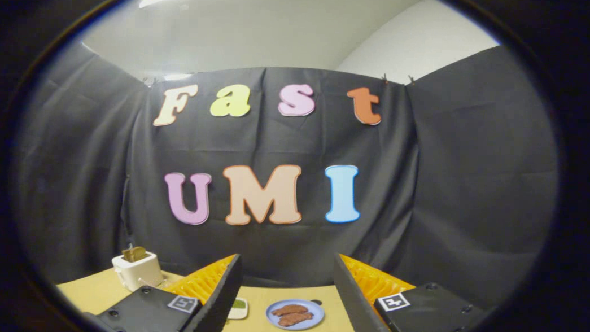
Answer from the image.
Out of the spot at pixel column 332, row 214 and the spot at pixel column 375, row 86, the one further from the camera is the spot at pixel column 375, row 86.
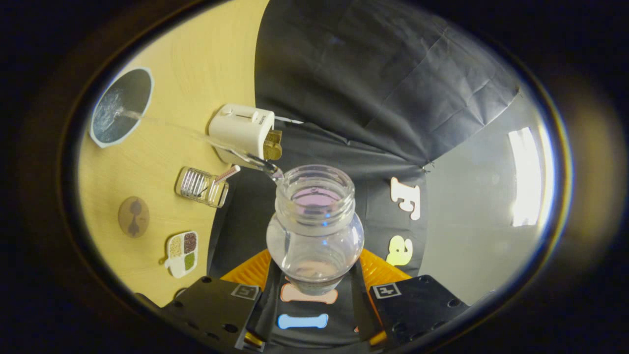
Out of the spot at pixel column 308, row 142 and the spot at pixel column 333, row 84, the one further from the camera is the spot at pixel column 308, row 142.
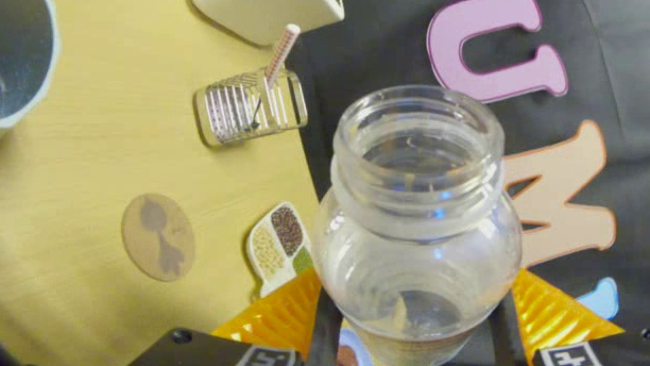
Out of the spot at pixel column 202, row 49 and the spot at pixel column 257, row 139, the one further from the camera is the spot at pixel column 257, row 139.
